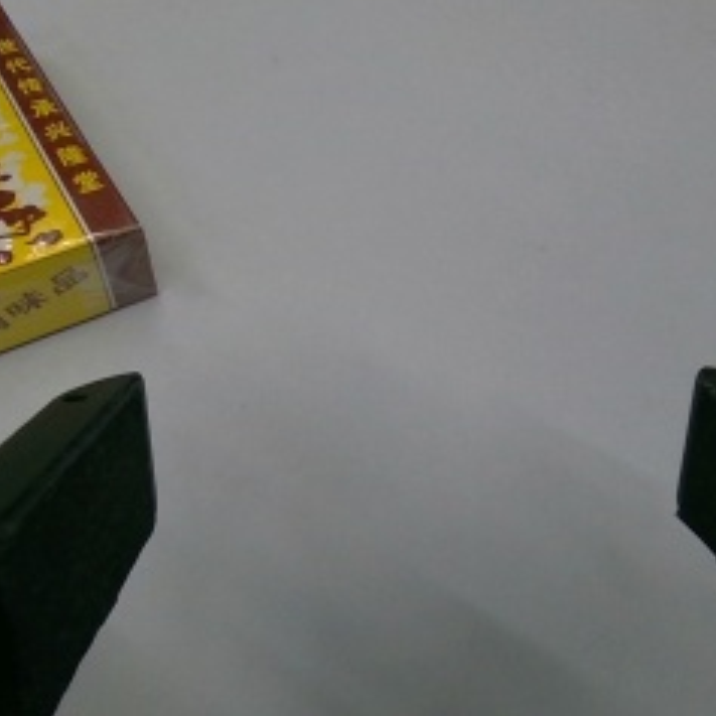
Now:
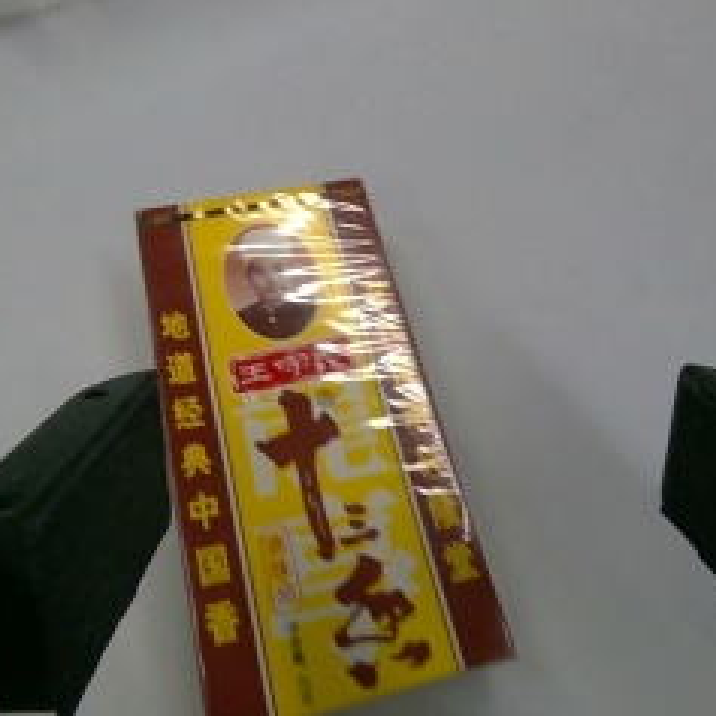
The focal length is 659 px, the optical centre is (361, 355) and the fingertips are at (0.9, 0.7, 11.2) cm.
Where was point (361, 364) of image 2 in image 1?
out of view
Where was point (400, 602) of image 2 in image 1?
[32, 211]
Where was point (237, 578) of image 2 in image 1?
out of view
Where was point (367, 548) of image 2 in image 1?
[0, 186]
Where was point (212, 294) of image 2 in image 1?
out of view
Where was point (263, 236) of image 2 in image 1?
out of view
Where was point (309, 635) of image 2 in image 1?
out of view
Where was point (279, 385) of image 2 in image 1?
out of view
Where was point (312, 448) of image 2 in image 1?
out of view
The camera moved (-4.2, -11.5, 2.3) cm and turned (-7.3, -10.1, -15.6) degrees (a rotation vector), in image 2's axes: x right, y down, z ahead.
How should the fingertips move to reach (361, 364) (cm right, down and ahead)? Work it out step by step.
Same point in image 1: out of view, so can't triangulate
Depth ≈ 15.1 cm
Right of the camera = (x - centre x) · depth / focal length = (361 - 361) · 15.1 / 659 = 0.0 cm
Down from the camera = (y - centre y) · depth / focal length = (364 - 355) · 15.1 / 659 = 0.2 cm
Offset = (right, down, depth) - fingertips = (0.0, 0.2, 15.1) - (0.9, 0.7, 11.2) = (-0.9, -0.5, 3.9) cm
If I closed now, would that point be between the fingertips? no
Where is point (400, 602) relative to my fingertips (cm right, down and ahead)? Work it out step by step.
Same point in image 1: (32, 211)
Lens distortion: small
Corrected for the turn = (32, 211) rotated by (7.3, 10.1, 15.6) degrees = (214, 66)
Parallax in y = 66 - 602 = -536 px
Pixels from centre = 66 - 355 = -289 px
Depth = (focal length · move down - pixels from centre · move ahead) / parallax = (659 · (-11.5) - (-289) · 2.3) / (-536) = (-7578.5 - (-664.7)) / (-536) = -6913.8 / (-536) = 12.9 cm
Right of the camera = (x - centre x) · depth / focal length = (400 - 361) · 12.9 / 659 = 0.8 cm
Down from the camera = (y - centre y) · depth / focal length = (602 - 355) · 12.9 / 659 = 4.8 cm
Offset = (right, down, depth) - fingertips = (0.8, 4.8, 12.9) - (0.9, 0.7, 11.2) = (-0.1, 4.1, 1.7) cm
If I closed now, would that point be between the fingertips? no
